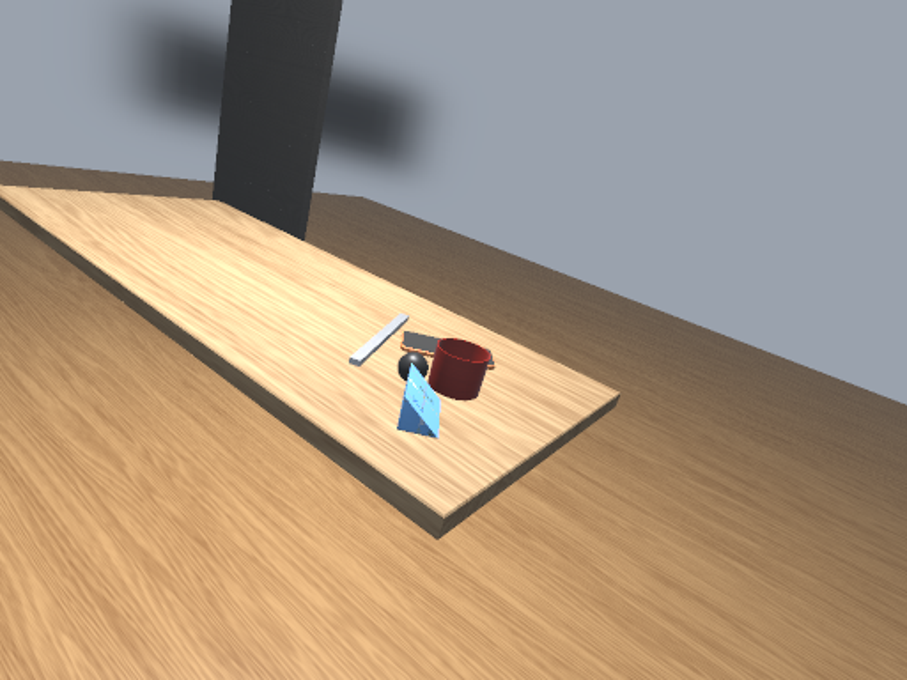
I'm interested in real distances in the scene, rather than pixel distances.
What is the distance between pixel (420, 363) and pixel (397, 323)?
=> 8 in
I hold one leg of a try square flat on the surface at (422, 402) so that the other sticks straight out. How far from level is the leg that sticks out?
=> 48 deg
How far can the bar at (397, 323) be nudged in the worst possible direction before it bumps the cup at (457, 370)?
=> 4 in
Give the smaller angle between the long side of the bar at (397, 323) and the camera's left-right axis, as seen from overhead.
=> 78 deg
